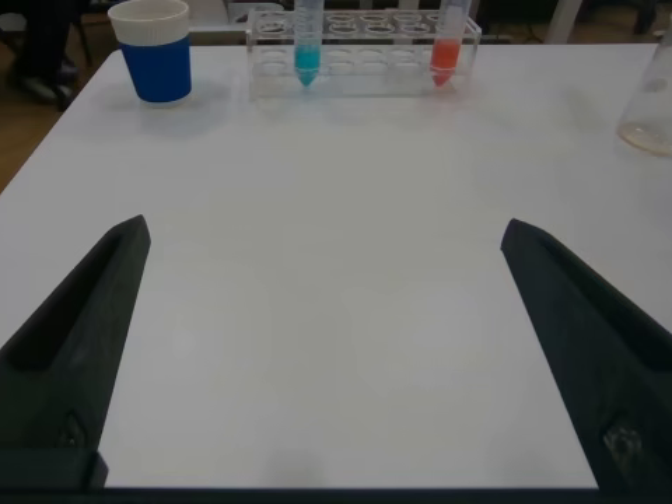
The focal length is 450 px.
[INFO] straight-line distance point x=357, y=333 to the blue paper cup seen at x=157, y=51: 33.8 centimetres
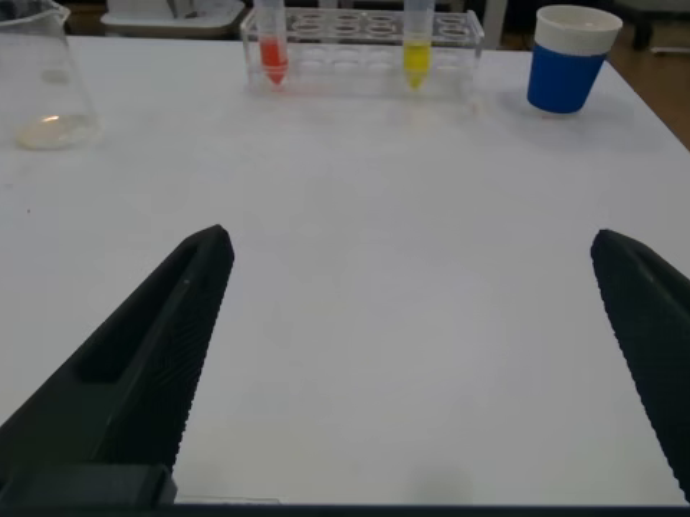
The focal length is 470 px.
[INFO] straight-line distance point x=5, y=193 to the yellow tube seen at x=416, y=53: 38.5 centimetres
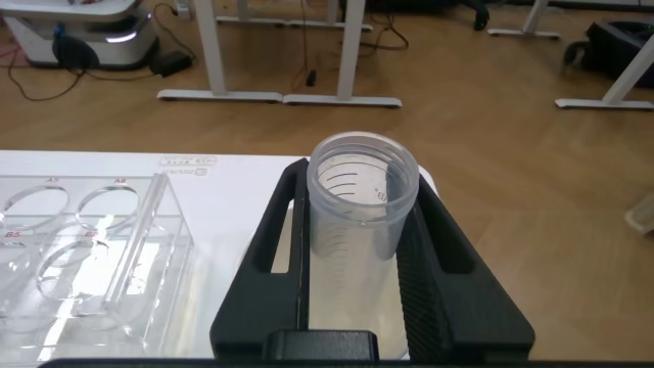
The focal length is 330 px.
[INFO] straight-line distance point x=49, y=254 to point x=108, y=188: 4.3 centimetres
